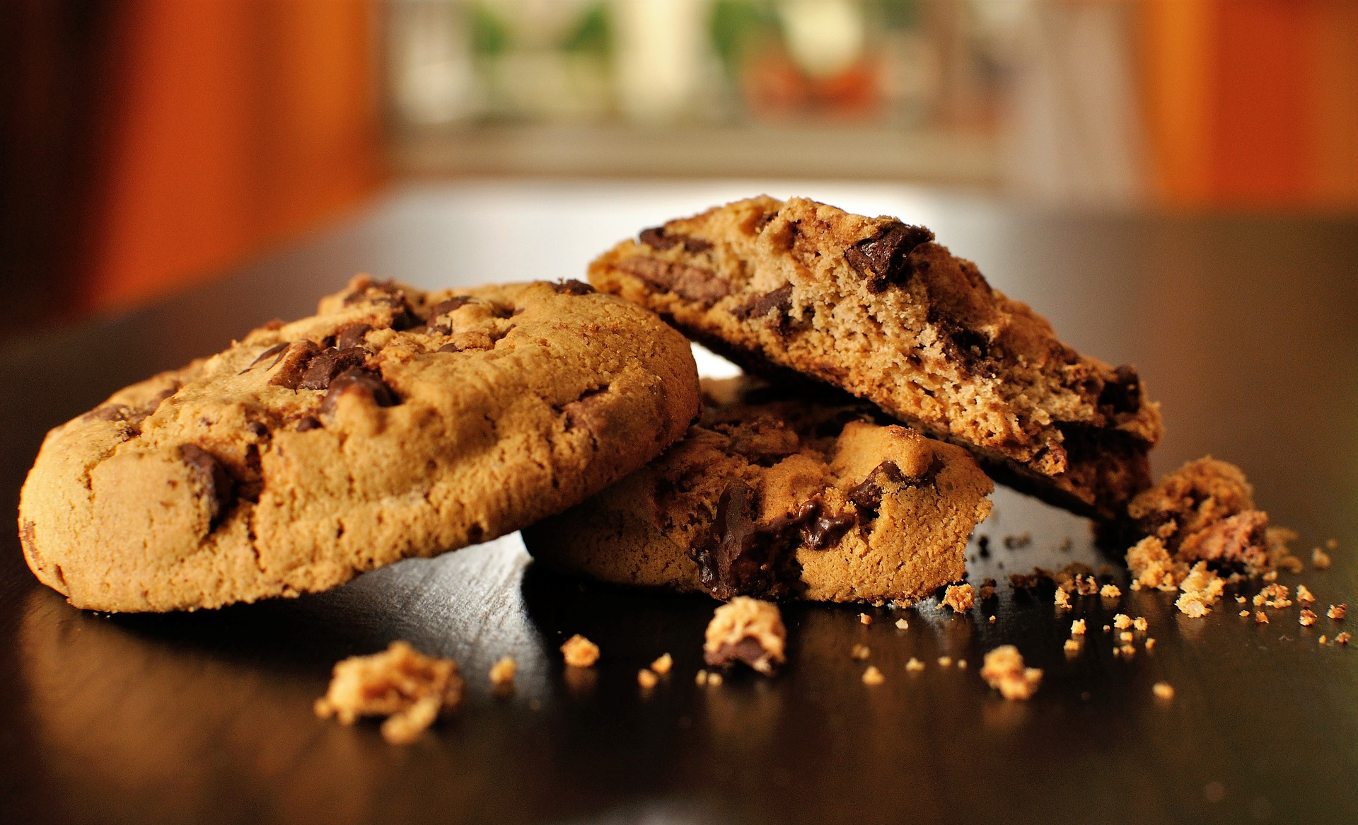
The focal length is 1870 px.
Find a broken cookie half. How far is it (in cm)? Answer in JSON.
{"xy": [781, 504], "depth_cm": 17.7}
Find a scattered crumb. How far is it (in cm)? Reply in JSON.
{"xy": [392, 690], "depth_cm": 15.1}
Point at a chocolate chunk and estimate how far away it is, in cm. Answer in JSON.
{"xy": [678, 279], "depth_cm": 19.6}
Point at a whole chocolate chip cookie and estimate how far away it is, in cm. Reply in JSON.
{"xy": [351, 445], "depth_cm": 16.2}
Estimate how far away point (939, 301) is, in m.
0.19
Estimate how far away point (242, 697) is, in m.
0.15
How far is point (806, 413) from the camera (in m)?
0.20
